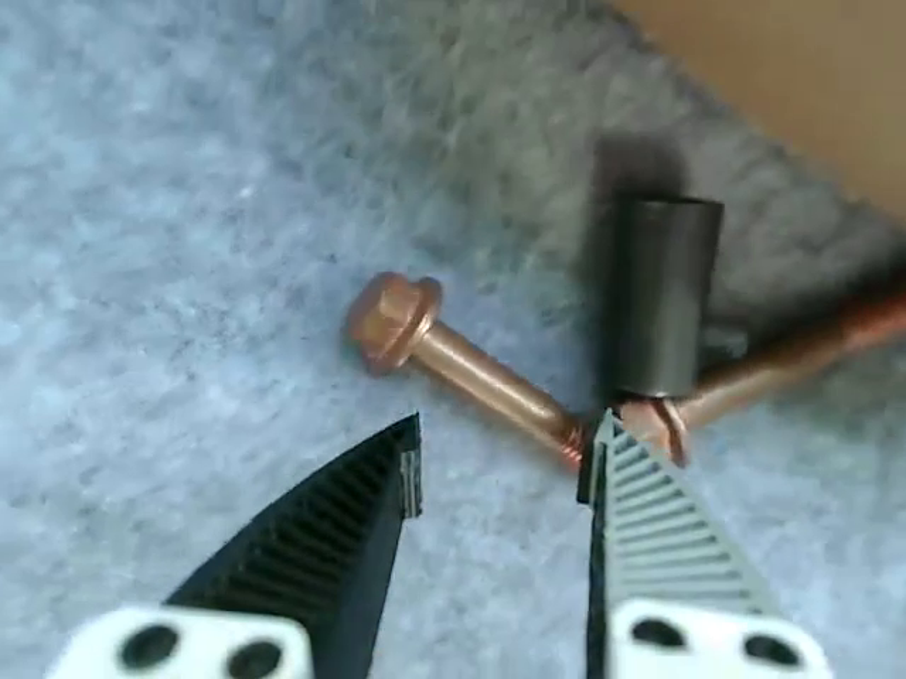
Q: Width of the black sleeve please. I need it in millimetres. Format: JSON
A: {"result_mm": 17}
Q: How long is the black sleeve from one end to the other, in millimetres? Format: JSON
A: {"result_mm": 36}
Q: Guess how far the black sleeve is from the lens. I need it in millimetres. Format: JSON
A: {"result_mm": 110}
